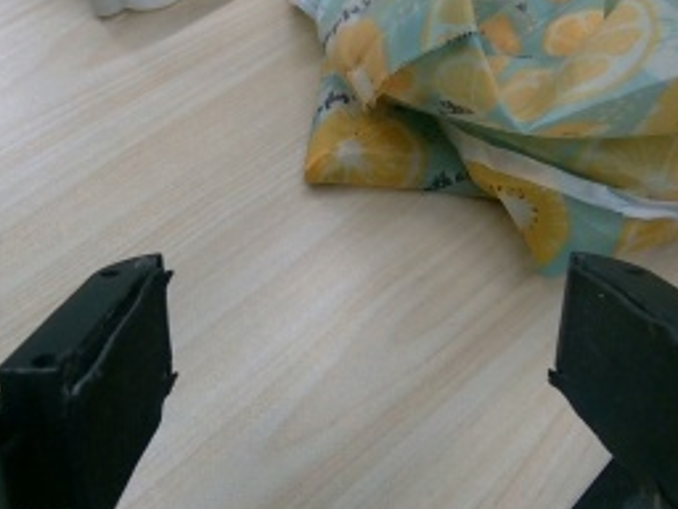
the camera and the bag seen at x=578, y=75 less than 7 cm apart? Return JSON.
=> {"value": false}
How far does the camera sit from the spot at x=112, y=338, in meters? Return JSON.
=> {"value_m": 0.077}
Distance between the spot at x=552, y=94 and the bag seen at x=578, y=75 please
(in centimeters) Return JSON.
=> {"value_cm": 0.7}
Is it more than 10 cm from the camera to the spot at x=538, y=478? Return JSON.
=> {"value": true}
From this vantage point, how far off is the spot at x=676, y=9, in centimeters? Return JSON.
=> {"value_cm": 14.4}
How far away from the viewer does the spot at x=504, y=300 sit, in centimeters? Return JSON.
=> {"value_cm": 18.8}
